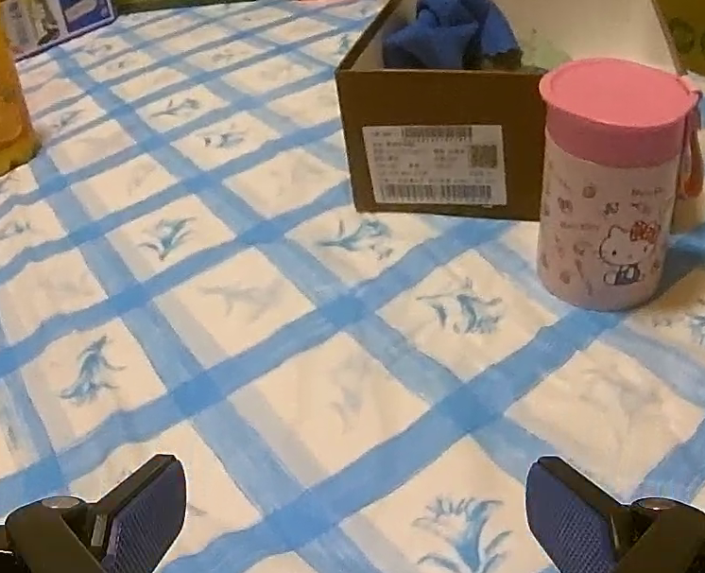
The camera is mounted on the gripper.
- Work out whether the pink-lidded cup near 614,184 or the blue-checked sheet near 265,307 is the more distant one.
= blue-checked sheet
- Using depth, how far is the open brown cardboard box near 425,99 from the pink-lidded cup near 614,184? I need it in centimetres. A rough figure will do.
= 15
- Which is the more distant of the open brown cardboard box near 425,99 and the spot at 360,516?
= open brown cardboard box near 425,99
- Guess how far the spot at 56,36 is from the lens. I need it in centimetres. A rough figure will do.
= 107
- How much farther away does the blue cloth near 454,28 sit than the spot at 665,566? I need it in centimetres. A rough figure will do.
= 50
- Compute the depth of the spot at 665,451 in camera coordinates. I need it in centimetres. A rough figure will do.
= 34
